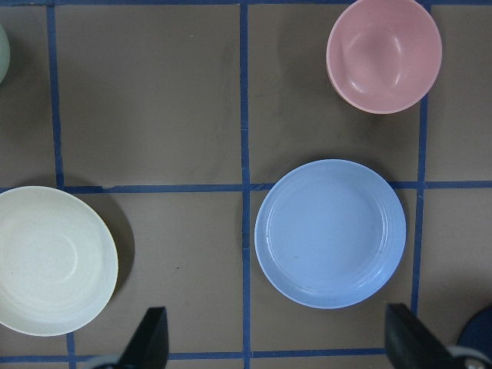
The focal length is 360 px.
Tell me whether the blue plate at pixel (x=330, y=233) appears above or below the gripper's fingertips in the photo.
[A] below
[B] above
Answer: [B] above
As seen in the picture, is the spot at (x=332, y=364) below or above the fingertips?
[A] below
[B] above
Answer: [A] below
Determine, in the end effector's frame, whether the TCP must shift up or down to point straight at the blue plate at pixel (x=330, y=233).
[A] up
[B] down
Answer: [B] down
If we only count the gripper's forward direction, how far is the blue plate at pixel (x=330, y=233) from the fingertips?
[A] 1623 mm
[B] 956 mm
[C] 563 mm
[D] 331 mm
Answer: [D] 331 mm
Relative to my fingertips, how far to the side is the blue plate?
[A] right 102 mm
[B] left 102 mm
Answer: [A] right 102 mm
